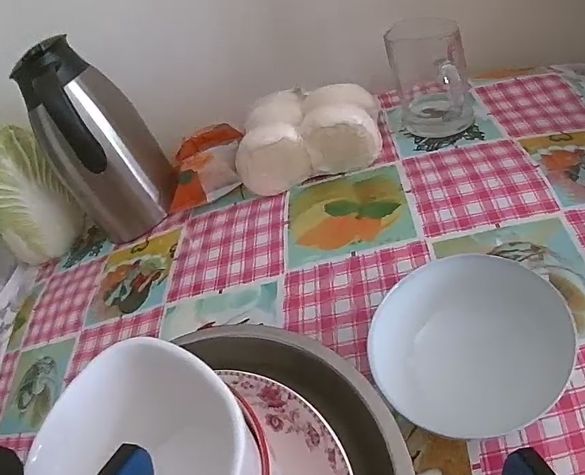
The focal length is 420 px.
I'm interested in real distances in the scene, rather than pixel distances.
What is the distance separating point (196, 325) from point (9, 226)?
0.351m

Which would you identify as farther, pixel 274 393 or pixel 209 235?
pixel 209 235

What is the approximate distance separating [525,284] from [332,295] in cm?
15.4

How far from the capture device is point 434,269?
0.244 metres

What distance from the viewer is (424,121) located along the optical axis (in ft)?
1.430

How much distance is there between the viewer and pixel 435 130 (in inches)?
17.12

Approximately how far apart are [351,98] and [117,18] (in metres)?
0.367

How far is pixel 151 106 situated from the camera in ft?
1.975

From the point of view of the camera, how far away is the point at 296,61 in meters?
0.564

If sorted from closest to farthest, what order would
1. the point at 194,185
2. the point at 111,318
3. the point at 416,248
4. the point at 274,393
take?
1. the point at 274,393
2. the point at 416,248
3. the point at 111,318
4. the point at 194,185

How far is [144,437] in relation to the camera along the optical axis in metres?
0.172

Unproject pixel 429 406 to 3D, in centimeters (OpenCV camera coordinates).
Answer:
(7.5, 9.0, 20.5)

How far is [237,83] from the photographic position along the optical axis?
58.6cm

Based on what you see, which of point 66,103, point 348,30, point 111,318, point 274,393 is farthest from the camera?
point 348,30

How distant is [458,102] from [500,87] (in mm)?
121

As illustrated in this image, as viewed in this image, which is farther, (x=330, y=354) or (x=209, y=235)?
(x=209, y=235)

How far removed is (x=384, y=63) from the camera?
1.833ft

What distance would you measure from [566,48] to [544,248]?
17.21 inches

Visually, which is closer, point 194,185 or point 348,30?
point 194,185

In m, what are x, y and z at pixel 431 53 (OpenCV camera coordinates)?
(0.130, -0.188, 0.372)

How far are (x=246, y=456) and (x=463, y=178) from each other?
32.5cm

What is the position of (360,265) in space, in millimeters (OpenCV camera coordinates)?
(55, 22, 340)

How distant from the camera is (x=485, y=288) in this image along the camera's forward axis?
233 mm
